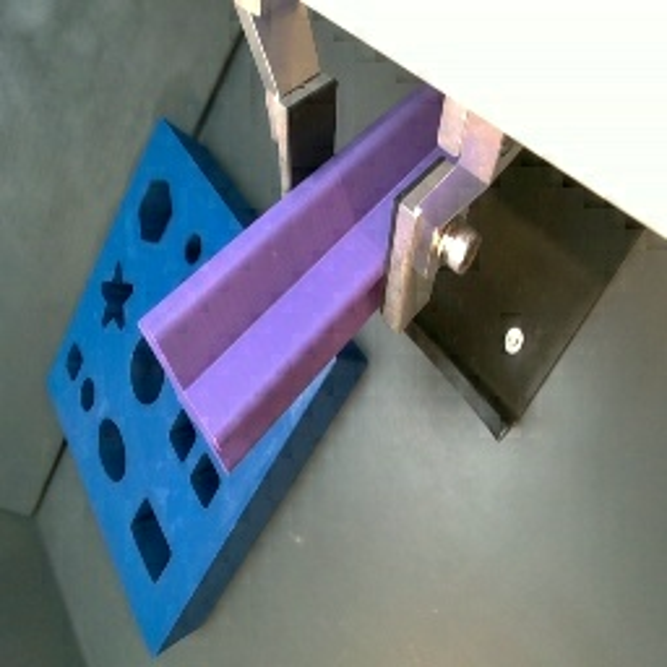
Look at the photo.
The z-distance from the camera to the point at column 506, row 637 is 9 inches.
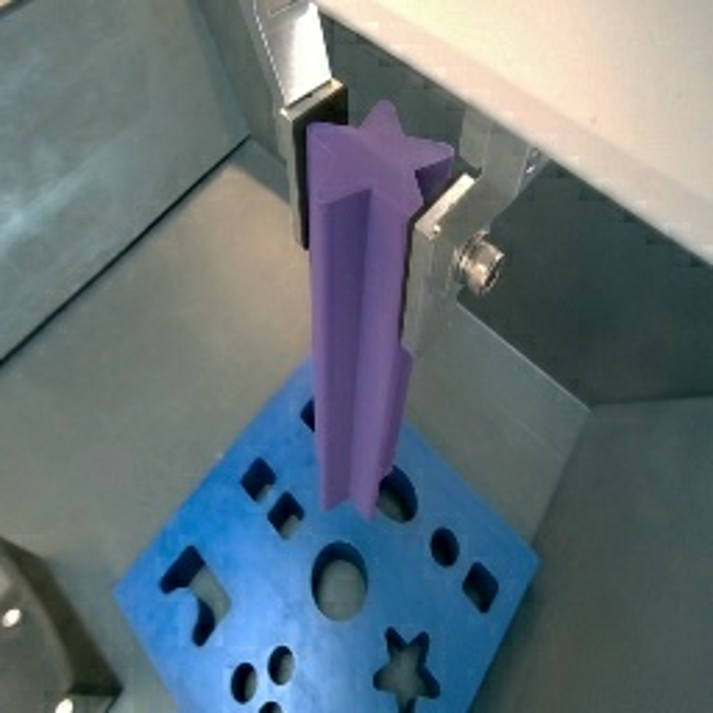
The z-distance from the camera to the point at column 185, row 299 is 19 inches.
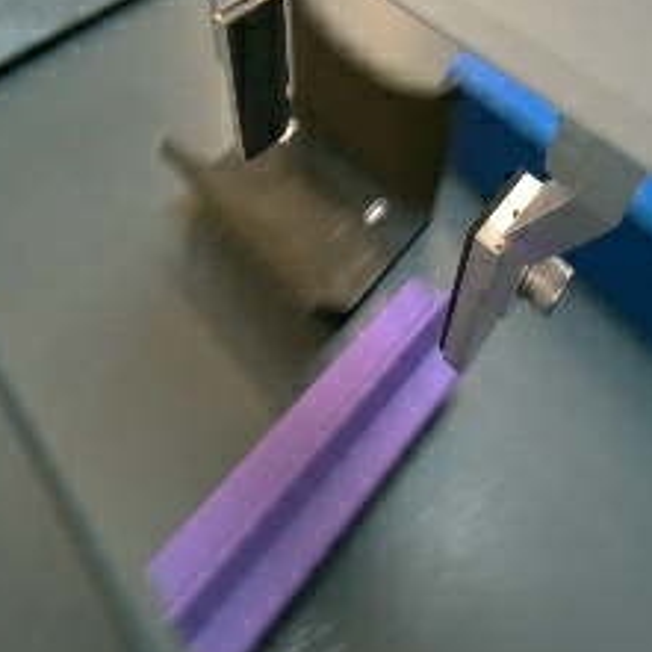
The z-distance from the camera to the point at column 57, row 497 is 8 inches.
